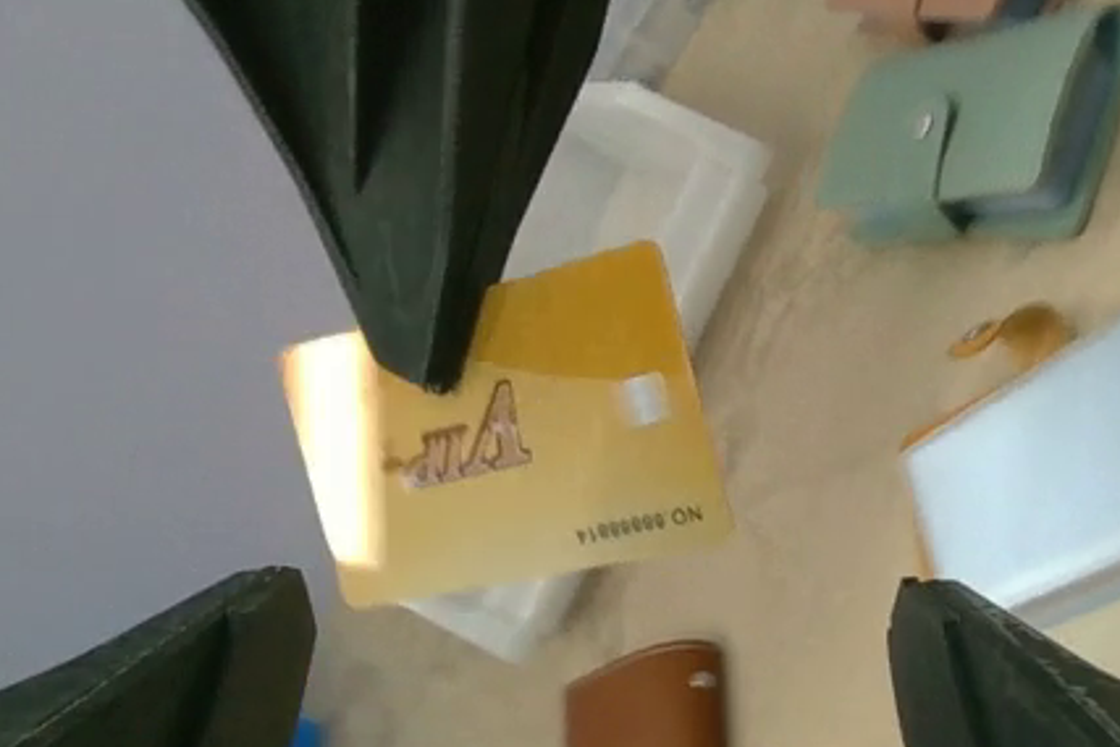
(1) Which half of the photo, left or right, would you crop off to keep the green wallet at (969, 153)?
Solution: left
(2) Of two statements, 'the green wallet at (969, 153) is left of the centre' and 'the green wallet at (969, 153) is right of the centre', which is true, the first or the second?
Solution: the second
